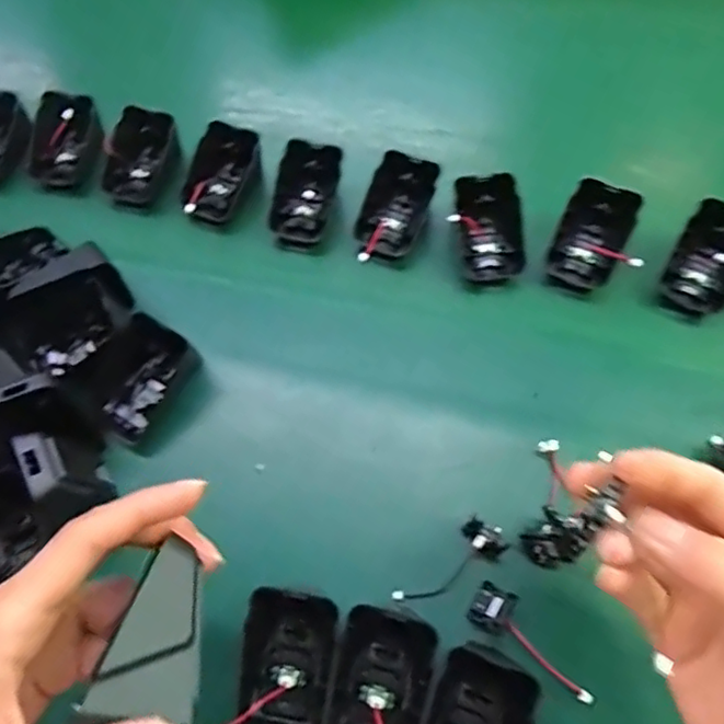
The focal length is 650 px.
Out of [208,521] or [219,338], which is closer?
[208,521]

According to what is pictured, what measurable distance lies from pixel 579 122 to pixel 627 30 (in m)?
0.127

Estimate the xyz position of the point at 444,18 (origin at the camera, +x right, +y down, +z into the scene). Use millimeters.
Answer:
(107, -449, 824)

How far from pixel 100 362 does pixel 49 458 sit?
0.071 meters

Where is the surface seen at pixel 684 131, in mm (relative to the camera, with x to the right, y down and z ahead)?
(434, -312, 882)

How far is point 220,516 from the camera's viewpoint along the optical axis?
37.1 cm

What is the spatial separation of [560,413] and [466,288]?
0.324 feet

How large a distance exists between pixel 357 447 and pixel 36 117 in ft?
1.089

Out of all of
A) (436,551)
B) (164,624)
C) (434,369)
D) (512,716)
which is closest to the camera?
(164,624)

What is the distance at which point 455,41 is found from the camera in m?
0.847

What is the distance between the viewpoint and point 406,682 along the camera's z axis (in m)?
0.336

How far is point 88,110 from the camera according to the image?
0.453 meters

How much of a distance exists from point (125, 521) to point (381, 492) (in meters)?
0.167

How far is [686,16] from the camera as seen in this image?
80.7cm

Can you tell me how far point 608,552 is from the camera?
0.838ft

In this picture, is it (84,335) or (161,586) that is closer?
(161,586)

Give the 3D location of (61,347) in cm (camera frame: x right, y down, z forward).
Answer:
(-19.3, -0.9, 41.1)

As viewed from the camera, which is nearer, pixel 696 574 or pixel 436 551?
pixel 696 574

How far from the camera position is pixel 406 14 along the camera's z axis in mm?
812

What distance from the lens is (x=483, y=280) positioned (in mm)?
438

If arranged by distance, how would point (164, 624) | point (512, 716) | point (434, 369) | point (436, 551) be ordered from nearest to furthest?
point (164, 624), point (512, 716), point (436, 551), point (434, 369)

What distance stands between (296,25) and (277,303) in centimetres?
51.3

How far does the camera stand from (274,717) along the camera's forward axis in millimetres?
331
